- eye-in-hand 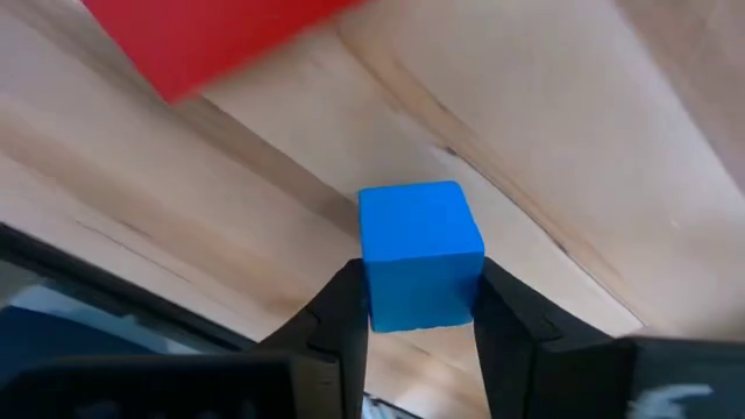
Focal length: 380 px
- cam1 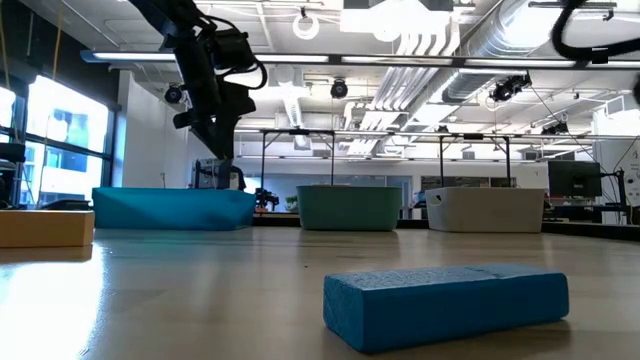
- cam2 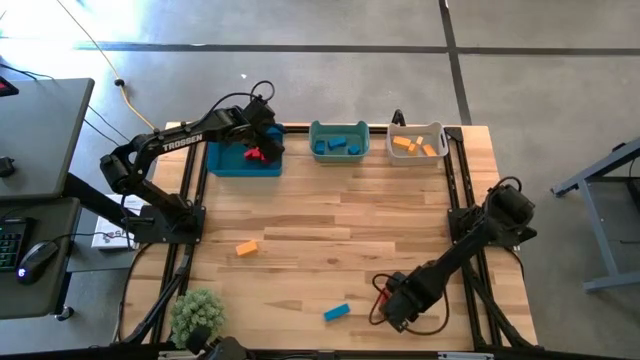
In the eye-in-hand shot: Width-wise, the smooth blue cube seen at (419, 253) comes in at 1.1 inches.
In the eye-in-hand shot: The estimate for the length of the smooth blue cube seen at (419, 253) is 1.6 inches.
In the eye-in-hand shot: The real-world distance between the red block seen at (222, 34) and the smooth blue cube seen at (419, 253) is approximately 2.6 inches.
